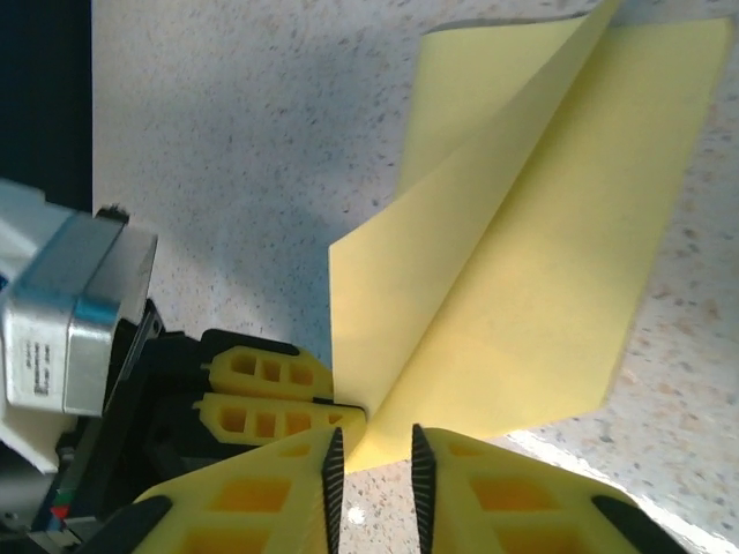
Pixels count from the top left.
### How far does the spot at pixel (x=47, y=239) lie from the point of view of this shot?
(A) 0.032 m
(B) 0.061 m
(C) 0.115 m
C

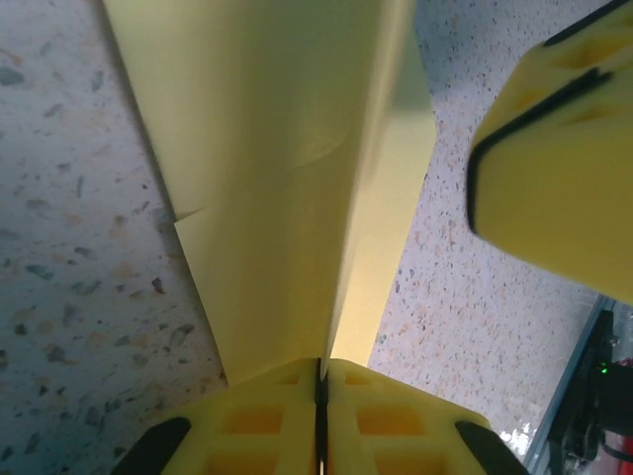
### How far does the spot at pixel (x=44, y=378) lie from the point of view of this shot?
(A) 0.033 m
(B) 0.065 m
B

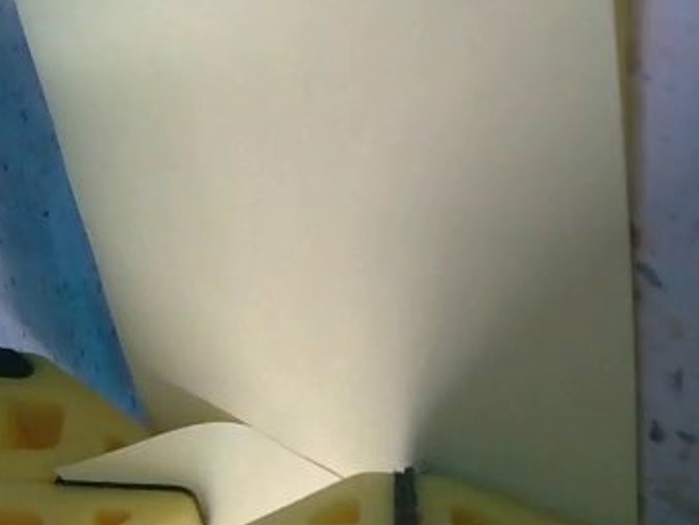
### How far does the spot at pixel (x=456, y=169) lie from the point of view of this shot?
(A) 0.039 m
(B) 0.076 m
B

